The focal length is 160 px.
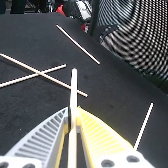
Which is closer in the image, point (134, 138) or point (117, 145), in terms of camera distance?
point (117, 145)

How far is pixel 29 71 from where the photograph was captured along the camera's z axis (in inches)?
12.97

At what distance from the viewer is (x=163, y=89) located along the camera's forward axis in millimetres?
561

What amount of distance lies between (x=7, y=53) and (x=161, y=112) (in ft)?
1.263

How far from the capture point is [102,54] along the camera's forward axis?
0.485 metres

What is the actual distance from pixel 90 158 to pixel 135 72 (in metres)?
0.437

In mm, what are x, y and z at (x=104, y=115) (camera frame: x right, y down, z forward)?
(42, 64, 325)

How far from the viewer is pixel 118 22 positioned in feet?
1.776

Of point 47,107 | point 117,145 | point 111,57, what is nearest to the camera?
point 117,145

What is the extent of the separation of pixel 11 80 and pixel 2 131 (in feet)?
0.337

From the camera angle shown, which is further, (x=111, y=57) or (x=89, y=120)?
(x=111, y=57)

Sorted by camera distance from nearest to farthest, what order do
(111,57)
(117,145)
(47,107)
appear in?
(117,145) < (47,107) < (111,57)

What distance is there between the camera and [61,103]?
304 mm

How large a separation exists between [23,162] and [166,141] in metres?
0.345

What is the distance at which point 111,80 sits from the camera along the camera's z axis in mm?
413

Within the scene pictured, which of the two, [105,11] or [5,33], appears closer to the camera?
[5,33]

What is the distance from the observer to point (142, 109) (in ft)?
1.245

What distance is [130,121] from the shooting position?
339mm

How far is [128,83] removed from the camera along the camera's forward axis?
43.2cm

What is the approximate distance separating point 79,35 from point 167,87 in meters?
0.346

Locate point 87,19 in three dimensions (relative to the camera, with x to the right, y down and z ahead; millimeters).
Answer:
(27, -440, 1077)

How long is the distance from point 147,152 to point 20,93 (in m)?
0.258

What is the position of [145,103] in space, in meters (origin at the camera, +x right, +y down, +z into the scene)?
(0.153, 0.049, 0.400)
